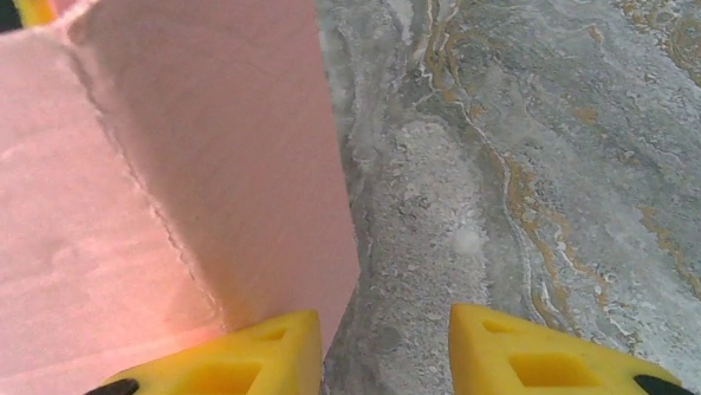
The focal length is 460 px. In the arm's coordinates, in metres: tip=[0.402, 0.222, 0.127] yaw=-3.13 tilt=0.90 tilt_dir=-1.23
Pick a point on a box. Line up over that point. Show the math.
Box: at (174, 215)
Going straight down, the gripper lands at: (487, 336)
Error right in the picture ≈ -0.013 m
Error up in the picture ≈ 0.014 m
Picture right, in the arm's axes = (cos(yaw), sin(yaw)) = (cos(-3.13), sin(-3.13)) = (-1.000, -0.012)
Picture up, in the arm's axes = (-sin(yaw), cos(yaw)) = (0.012, -1.000)
Move = error right × picture right + error up × picture up = -0.013 × (-1.000, -0.012) + 0.014 × (0.012, -1.000) = (0.013, -0.014) m
New position = tip + move = (0.402, 0.222) + (0.013, -0.014) = (0.415, 0.208) m
Distance to move = √(0.013² + (-0.014)²) = 0.019 m
Lined up before moving (within 0.02 m)? 0.019 < 0.02, so yes
